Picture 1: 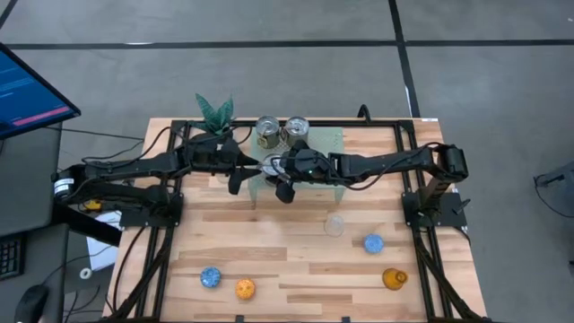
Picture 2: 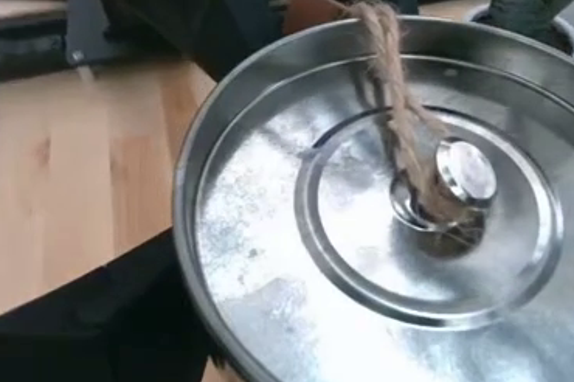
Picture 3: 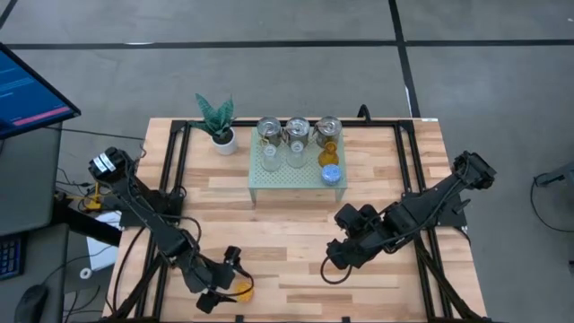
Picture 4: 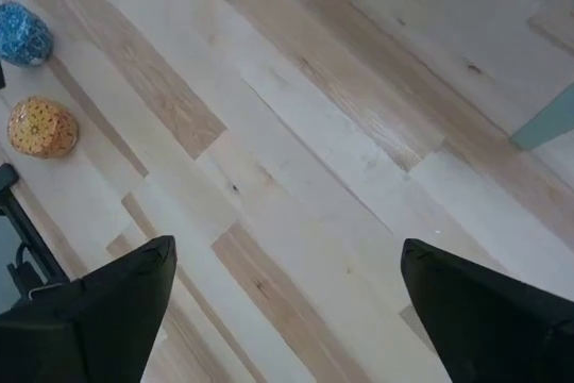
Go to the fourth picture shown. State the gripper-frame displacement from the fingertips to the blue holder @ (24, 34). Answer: Left by 265 millimeters, up by 87 millimeters, forward by 311 millimeters.
